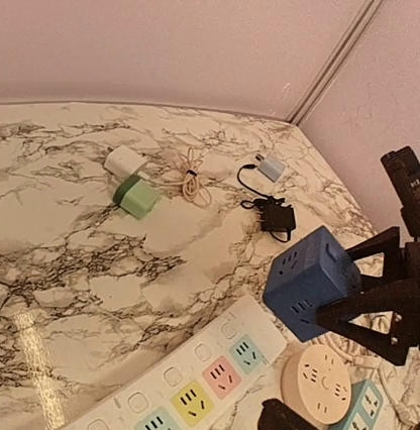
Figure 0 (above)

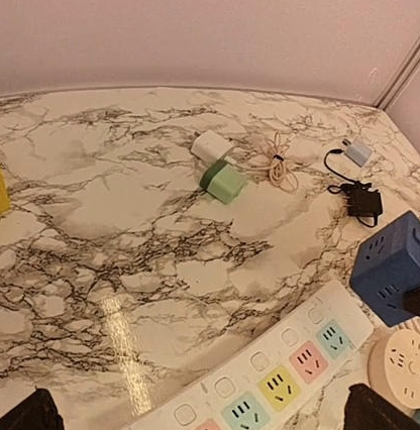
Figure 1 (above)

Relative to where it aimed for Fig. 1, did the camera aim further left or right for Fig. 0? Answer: Right
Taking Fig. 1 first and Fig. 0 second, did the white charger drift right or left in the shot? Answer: Left
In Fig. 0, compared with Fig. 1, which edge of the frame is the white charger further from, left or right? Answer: Right
